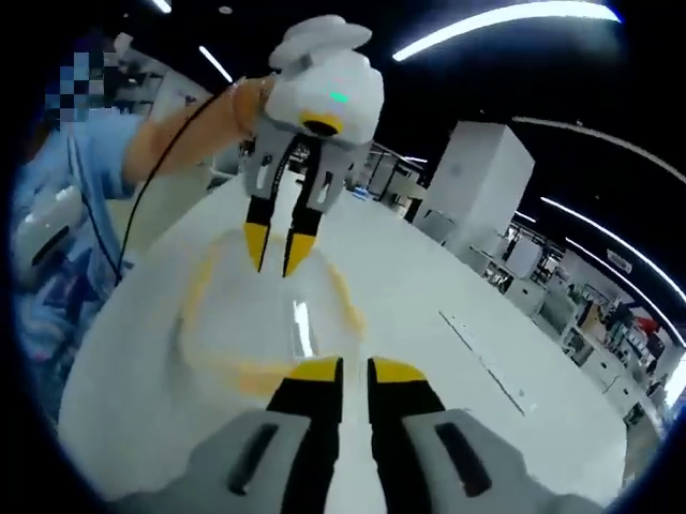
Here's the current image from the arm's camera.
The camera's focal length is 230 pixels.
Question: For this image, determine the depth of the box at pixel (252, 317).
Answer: Looks like 24.1 centimeters.

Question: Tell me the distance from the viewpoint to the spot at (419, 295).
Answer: Around 50.4 centimeters.

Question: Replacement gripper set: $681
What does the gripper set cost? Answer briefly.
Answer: $681

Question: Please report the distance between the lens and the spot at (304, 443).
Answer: The depth is 4.4 centimeters.

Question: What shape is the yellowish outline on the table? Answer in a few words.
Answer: A rounded, uneven loop

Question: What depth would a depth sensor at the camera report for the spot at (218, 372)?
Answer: About 15.7 centimeters from the camera.

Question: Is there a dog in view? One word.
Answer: No

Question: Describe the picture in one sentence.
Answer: A fisheye view shows a gripper with yellow-tipped jaws over a white table, with a person in blue at the left holding a second, similar gripper in a large, dark-ceilinged room.

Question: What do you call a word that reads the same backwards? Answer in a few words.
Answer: A palindrome

